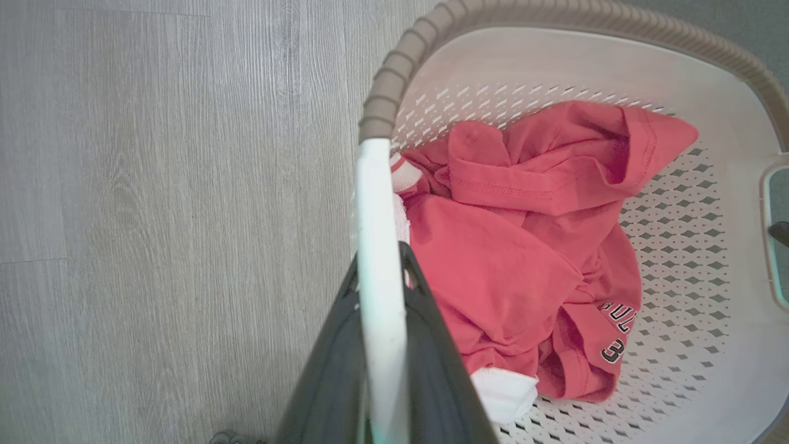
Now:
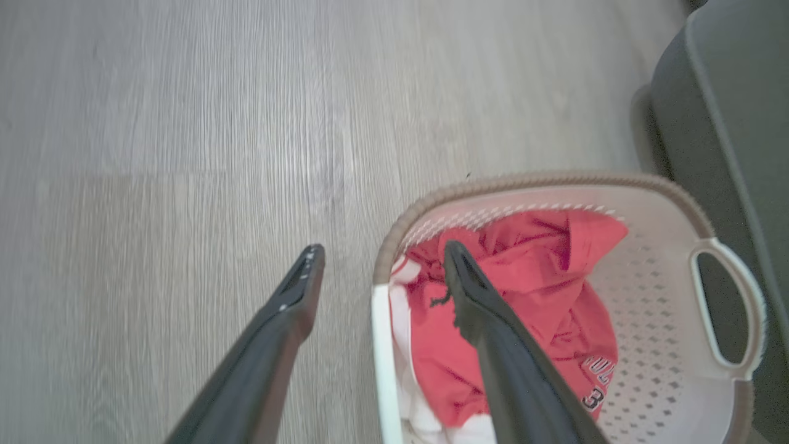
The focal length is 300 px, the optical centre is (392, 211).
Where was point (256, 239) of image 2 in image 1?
[230, 72]
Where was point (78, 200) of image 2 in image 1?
[90, 28]
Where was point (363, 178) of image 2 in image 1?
[315, 35]
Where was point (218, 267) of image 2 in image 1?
[202, 89]
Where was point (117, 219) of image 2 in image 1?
[122, 45]
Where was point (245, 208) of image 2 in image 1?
[221, 47]
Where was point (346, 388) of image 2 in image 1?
[296, 183]
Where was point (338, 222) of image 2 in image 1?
[293, 67]
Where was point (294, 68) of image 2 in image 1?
out of view
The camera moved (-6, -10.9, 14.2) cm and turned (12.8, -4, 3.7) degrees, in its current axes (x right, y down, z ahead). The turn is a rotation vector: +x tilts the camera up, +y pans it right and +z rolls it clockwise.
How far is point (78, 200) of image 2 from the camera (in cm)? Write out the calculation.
In image 1: (90, 28)
Lens distortion: too large to triangulate
Depth by eye ≈ 27.8 cm
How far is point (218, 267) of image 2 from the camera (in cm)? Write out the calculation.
In image 1: (202, 89)
Lens distortion: small
Corrected for the turn = (202, 89) rotated by (-12.8, 4, -3.7) degrees = (235, 175)
Disparity in y = 175 - 267 = -92 px
Pixels from centre = 175 - 211 = -36 px
Depth = (focal length * move down - pixels from centre * move ahead) / disparity = (300 * (-10.9) - (-36) * 14.2) / (-92) = (-3270 - (-511.2)) / (-92) = -2758.8 / (-92) = 30.0 cm
